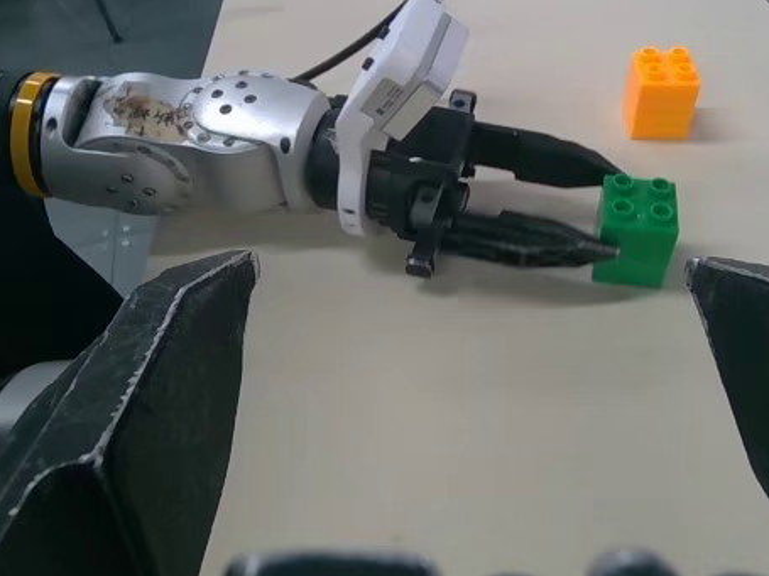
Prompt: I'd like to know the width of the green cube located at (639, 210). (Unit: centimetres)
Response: Roughly 3.2 cm.

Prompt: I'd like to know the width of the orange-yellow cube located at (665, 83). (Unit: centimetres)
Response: Roughly 3.6 cm.

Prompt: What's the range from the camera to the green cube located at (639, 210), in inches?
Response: Roughly 11.0 in.

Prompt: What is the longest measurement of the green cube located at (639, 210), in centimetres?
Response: Roughly 4.5 cm at its longest.

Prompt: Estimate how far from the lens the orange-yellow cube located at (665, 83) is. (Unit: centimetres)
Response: That's 34.3 cm.

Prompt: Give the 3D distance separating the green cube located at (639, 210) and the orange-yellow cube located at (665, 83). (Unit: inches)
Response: Estimated: 3.8 in.

